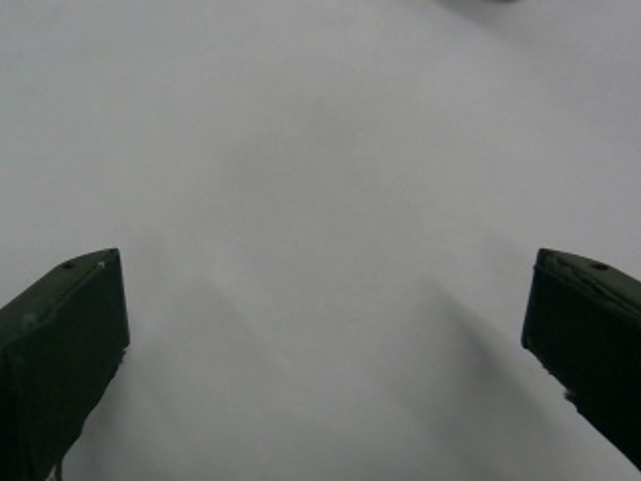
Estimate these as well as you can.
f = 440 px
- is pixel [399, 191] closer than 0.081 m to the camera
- no
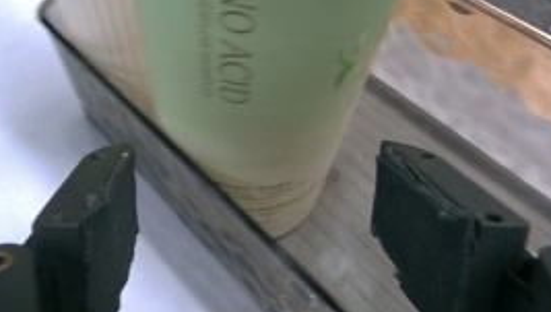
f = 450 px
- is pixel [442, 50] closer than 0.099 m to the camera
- no
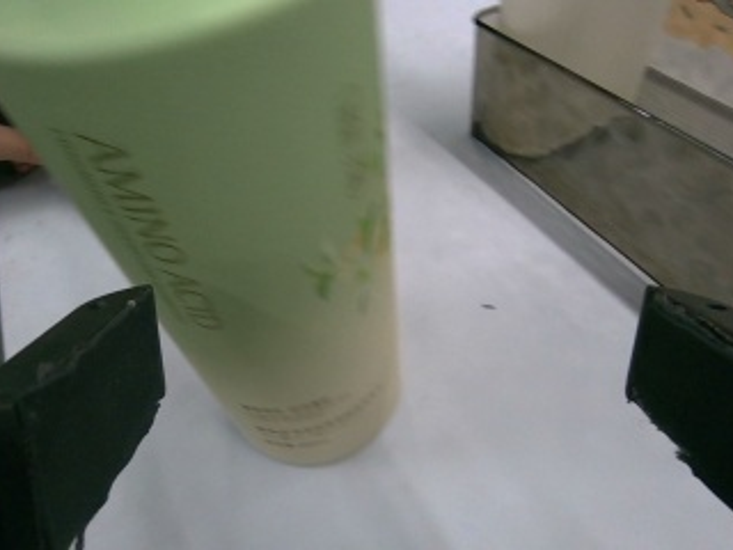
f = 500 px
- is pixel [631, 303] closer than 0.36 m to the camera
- yes
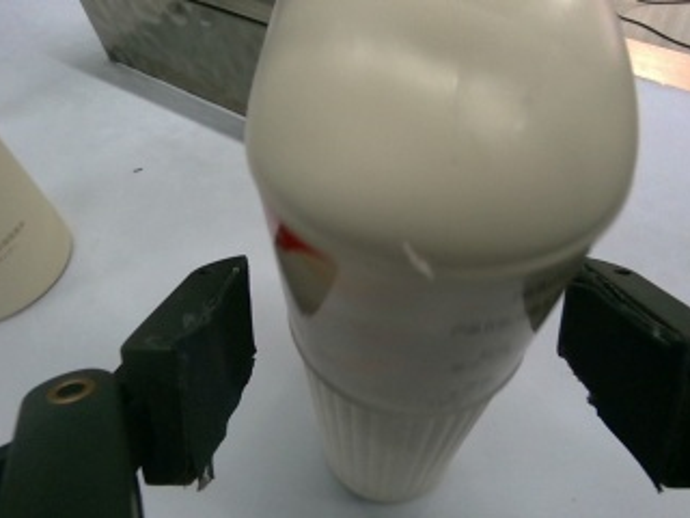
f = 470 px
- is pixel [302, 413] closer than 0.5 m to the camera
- yes
